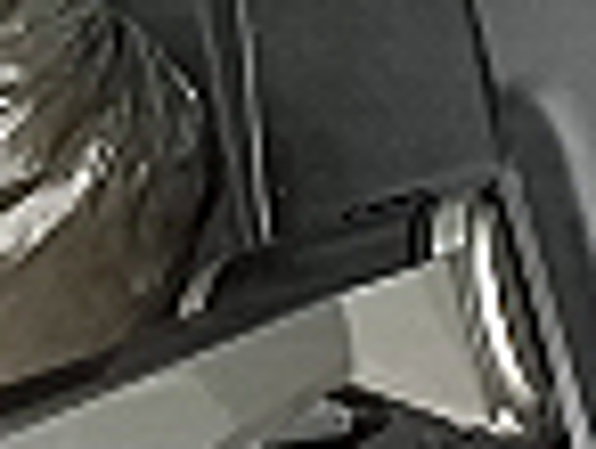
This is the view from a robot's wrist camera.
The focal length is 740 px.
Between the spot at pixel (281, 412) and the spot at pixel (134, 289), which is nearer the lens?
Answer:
the spot at pixel (281, 412)
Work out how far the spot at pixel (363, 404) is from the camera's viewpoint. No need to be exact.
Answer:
roughly 29cm
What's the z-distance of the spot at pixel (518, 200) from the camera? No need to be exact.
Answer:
roughly 36cm
